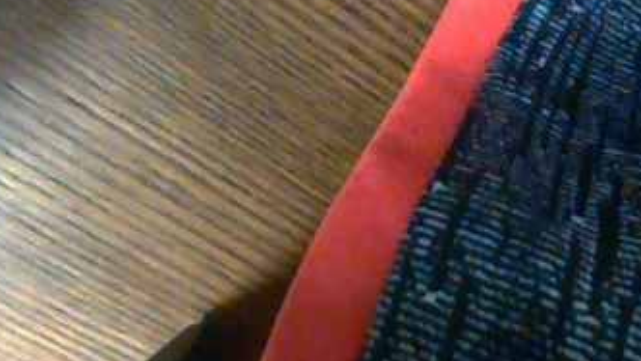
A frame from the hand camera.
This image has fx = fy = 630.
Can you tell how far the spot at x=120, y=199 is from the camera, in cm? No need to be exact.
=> 9 centimeters
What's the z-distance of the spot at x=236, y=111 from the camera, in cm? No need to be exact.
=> 9 centimeters
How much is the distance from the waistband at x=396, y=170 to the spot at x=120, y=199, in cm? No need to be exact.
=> 4 centimeters
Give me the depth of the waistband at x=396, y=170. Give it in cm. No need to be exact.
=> 7 centimeters
